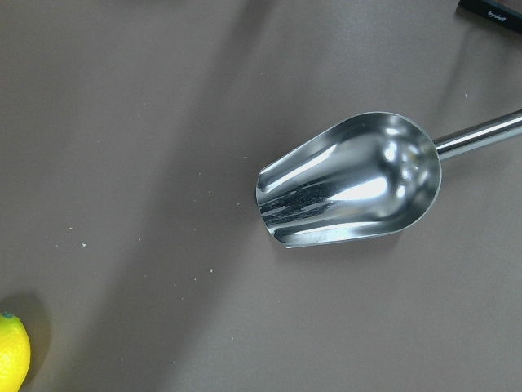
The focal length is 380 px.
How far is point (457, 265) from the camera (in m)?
0.327
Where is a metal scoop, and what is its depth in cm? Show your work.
Position in the image: (363, 180)
Endpoints: (383, 113), (399, 229)
Size in pixels = √((399 - 383)² + (229 - 113)²) = 117 px
Actual size ≈ 9.2 cm
Depth = focal length · actual size / size in pixels = 380 · 9.2 / 117 = 29.9 cm
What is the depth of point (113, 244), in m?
0.338
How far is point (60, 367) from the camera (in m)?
0.333
